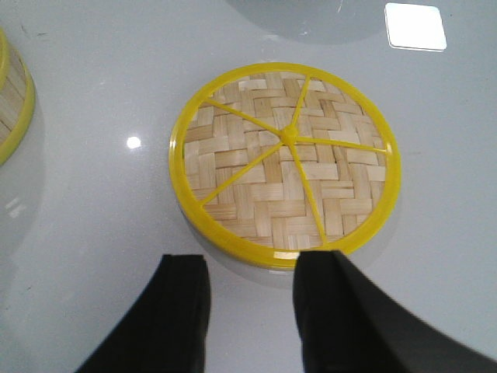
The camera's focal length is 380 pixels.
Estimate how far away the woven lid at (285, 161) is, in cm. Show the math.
True size ≈ 21.8 cm
Edges: (176, 191), (391, 134)
Size in the image = √((391 - 176)² + (191 - 134)²) = 222 px
Distance from the camera = focal length × true size / size in the image = 380 × 21.8 / 222 = 37.3 cm
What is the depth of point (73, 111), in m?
0.395
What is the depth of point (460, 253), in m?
0.355
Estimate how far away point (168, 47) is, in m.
0.442
